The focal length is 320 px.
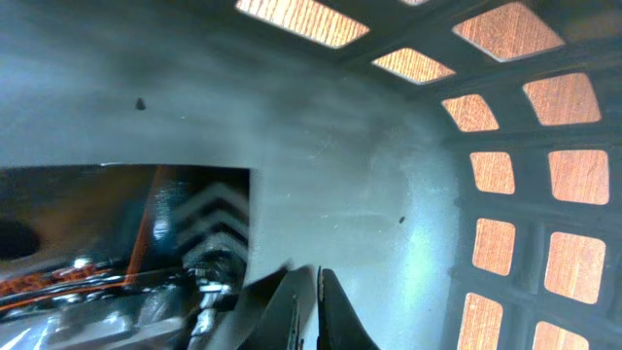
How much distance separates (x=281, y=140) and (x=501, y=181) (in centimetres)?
7.5

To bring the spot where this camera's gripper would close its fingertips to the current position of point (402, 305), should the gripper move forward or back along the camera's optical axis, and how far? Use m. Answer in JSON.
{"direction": "forward", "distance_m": 0.028}

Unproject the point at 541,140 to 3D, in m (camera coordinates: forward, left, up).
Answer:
(0.090, -0.067, 0.010)

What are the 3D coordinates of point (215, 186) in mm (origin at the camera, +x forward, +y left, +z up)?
(87, 26, -3)

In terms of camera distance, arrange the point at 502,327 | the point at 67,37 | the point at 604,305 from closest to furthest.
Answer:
the point at 67,37 → the point at 604,305 → the point at 502,327

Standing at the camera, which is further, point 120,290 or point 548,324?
point 548,324

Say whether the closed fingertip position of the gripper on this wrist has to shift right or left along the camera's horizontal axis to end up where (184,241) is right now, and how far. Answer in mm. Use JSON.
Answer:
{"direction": "left", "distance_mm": 33}

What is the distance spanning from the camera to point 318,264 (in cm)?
10.3

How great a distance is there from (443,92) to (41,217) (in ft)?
0.35

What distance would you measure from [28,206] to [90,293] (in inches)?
0.93

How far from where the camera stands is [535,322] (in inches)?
3.93

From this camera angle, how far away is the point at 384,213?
0.375 ft

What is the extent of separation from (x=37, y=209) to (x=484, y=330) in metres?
0.14

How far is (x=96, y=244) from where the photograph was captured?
0.242 ft

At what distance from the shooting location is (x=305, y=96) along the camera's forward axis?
0.09 meters

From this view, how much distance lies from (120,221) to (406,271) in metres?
0.10

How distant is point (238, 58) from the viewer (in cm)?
8.2

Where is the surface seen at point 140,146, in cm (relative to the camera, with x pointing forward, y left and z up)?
(7.8, 4.2, 0.7)

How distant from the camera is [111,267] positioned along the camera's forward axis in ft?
0.25

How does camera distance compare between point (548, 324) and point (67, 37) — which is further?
point (548, 324)

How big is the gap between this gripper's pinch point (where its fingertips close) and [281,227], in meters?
0.02

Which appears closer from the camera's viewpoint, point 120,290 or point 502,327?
point 120,290

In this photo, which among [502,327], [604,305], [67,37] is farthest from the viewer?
[502,327]

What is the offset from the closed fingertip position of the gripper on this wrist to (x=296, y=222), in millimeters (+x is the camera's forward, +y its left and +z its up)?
(3, 4, 19)

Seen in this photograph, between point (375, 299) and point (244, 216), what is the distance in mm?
63

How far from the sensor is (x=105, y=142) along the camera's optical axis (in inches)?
2.92

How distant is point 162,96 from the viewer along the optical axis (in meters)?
0.08
